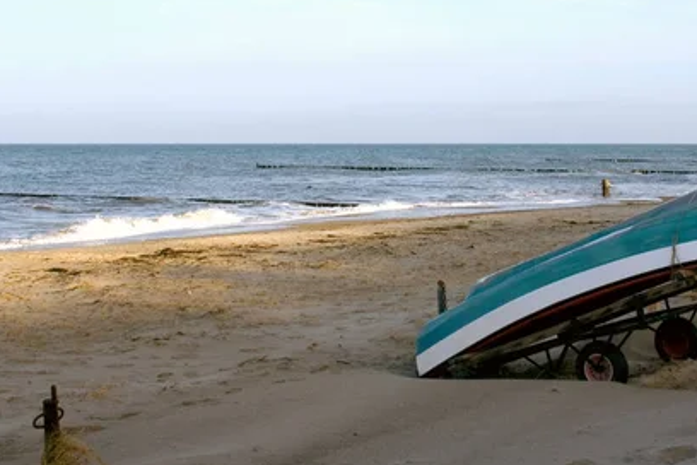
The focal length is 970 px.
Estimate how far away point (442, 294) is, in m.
8.234
